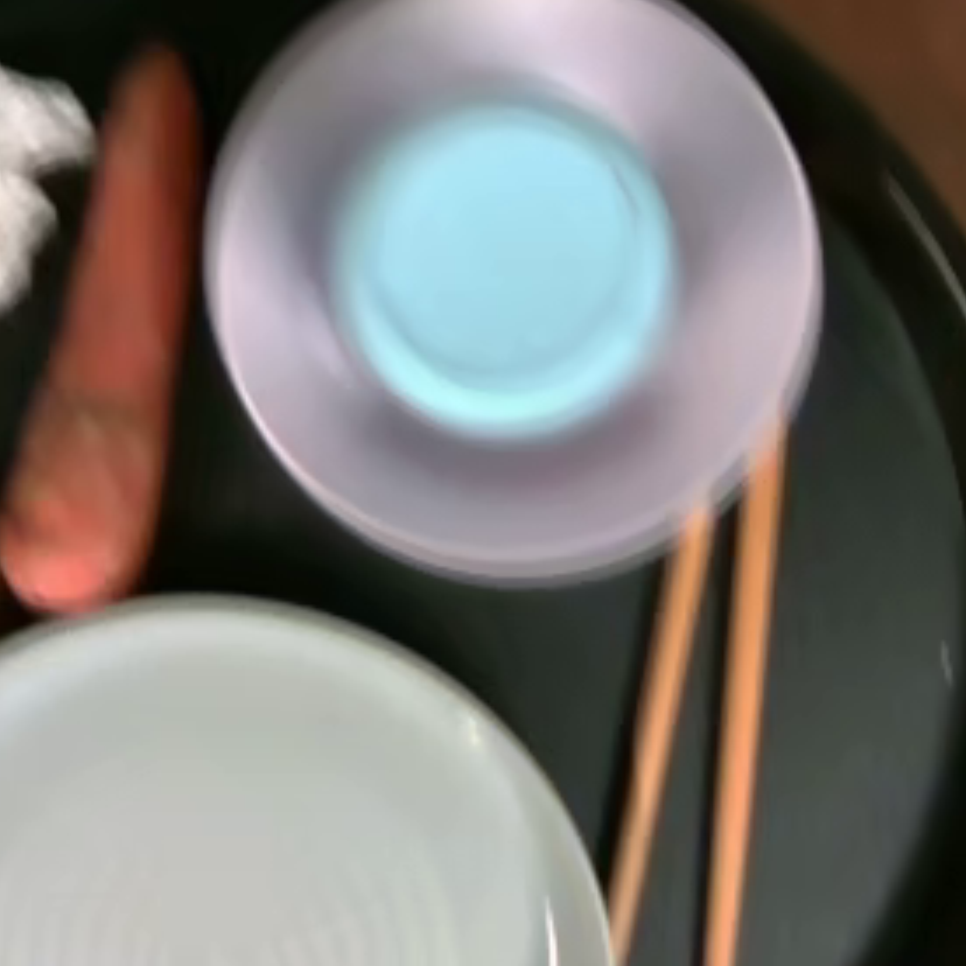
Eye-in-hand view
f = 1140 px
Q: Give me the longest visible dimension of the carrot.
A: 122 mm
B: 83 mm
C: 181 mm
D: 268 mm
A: A: 122 mm
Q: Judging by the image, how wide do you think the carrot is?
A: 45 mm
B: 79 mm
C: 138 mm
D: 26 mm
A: D: 26 mm
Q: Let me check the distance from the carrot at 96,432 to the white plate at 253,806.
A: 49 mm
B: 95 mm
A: B: 95 mm
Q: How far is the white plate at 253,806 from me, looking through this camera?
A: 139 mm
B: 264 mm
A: B: 264 mm
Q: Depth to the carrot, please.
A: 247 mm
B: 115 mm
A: A: 247 mm
